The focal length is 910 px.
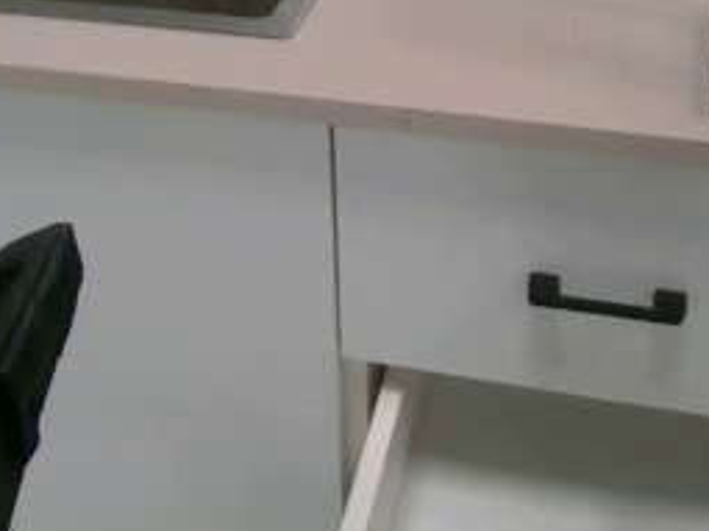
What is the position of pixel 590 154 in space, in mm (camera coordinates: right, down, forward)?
(135, -63, 526)

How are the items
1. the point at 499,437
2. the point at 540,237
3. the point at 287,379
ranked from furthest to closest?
the point at 499,437 → the point at 287,379 → the point at 540,237

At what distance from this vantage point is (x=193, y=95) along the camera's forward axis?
0.564 m

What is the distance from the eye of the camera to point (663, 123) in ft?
1.708

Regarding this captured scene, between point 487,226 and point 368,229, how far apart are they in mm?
80

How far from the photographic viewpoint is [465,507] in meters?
0.800

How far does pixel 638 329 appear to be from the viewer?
2.044 ft

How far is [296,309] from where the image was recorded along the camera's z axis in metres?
0.680

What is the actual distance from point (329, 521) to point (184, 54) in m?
0.458

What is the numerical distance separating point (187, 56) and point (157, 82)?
3.3 centimetres

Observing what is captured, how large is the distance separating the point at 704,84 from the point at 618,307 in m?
0.146

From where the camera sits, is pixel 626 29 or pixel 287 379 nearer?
pixel 626 29

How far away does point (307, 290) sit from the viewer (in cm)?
66.4

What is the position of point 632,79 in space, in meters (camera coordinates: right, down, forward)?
(0.169, -0.112, 0.562)

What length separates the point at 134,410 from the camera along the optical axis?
2.626 feet

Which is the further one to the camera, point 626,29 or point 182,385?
point 182,385

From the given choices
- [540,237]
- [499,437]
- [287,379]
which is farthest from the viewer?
[499,437]

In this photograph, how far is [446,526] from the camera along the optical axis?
785 millimetres

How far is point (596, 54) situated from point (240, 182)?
0.803ft

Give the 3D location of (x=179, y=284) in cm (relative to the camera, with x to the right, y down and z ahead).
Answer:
(-13.3, 1.6, 69.2)

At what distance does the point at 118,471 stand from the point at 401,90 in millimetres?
504

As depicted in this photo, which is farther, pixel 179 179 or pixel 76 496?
pixel 76 496

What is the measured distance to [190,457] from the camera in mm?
828
